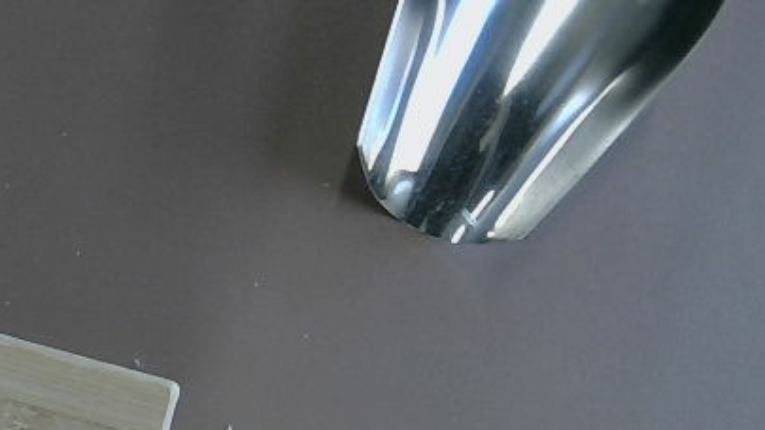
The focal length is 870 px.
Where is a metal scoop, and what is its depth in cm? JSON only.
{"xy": [548, 8], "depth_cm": 29.7}
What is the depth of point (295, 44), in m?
0.32
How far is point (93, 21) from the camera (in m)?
0.32
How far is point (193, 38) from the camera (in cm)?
32.2
